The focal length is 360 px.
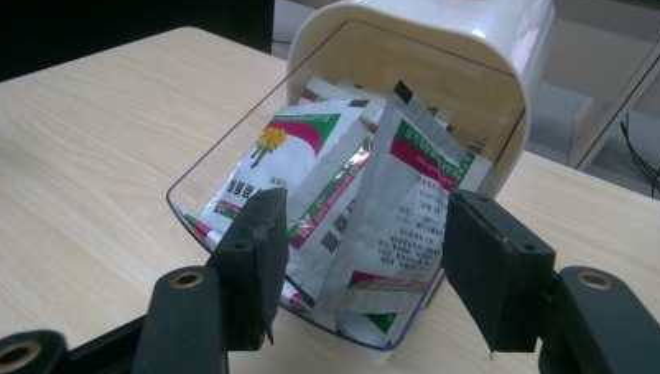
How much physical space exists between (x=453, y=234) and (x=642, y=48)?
1.538 m

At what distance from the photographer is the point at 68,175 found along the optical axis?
356 mm

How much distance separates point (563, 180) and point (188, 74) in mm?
521

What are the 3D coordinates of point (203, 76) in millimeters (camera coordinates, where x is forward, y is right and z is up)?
(524, -185, 161)

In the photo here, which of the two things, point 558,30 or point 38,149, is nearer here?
point 38,149

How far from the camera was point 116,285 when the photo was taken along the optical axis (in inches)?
10.87

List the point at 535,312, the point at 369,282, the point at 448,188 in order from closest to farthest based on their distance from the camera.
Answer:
the point at 535,312 → the point at 369,282 → the point at 448,188

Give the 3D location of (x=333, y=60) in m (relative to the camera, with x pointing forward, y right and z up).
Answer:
(0.230, 0.002, 0.081)

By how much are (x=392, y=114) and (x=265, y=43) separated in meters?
1.488

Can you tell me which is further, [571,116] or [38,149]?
[571,116]

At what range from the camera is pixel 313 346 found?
0.256m

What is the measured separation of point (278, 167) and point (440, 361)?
7.54 inches

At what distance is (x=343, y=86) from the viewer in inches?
9.27

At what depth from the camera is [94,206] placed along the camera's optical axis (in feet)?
1.082

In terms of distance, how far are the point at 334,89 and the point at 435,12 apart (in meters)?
0.074

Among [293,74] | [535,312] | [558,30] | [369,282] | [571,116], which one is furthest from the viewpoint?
[571,116]

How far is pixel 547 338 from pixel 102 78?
584 mm

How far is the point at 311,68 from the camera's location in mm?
215

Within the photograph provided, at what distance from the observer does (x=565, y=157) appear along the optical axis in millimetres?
1551

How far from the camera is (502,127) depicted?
0.223m

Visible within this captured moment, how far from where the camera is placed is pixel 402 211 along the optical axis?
13.9 centimetres

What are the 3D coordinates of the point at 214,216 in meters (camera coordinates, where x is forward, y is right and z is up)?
(0.184, -0.059, -0.015)

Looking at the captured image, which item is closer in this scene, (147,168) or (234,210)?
(234,210)
